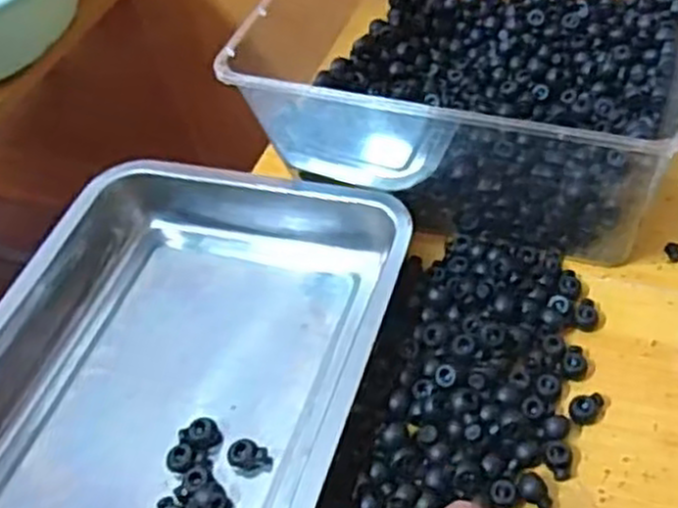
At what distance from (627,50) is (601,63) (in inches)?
0.96

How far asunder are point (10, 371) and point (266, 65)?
0.494 m

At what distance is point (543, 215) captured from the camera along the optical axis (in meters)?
0.521

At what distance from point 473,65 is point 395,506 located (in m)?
0.393

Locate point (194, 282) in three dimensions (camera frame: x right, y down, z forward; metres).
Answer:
(-0.101, 0.019, 0.609)

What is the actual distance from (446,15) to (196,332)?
359 mm

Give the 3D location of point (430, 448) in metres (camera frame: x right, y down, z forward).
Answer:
(0.056, 0.114, 0.463)

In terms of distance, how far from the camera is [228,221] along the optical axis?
0.634 metres

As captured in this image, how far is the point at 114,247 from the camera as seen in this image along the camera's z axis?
0.607 metres

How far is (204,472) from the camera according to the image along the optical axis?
493mm

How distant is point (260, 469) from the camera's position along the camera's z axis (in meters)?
0.499

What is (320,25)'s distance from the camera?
898 millimetres

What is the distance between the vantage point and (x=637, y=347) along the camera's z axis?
1.622 feet

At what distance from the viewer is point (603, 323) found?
50.9 cm

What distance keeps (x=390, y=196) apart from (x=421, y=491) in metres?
0.199

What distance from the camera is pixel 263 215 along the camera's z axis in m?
0.624

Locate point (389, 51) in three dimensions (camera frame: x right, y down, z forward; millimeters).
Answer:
(45, -173, 657)

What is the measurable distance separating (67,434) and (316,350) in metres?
0.161
